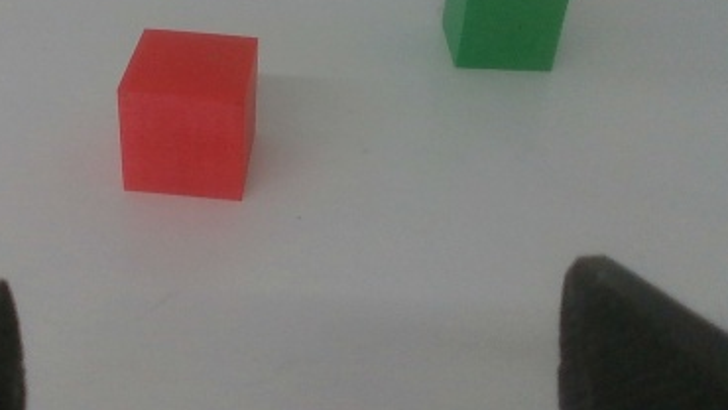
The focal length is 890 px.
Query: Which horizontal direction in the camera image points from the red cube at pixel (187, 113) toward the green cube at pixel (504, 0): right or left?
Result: Right
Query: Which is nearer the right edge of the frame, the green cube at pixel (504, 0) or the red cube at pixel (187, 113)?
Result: The green cube
